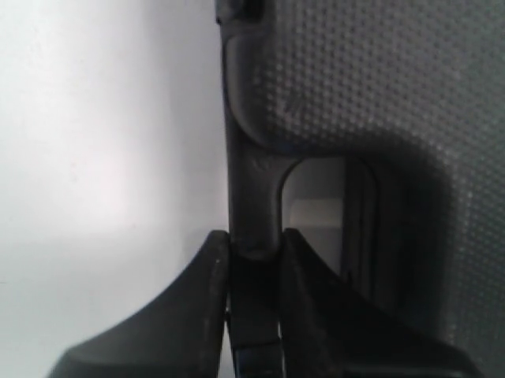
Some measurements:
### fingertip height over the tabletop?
1.2 inches

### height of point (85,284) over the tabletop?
0.0 inches

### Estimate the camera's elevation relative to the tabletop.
5.4 inches

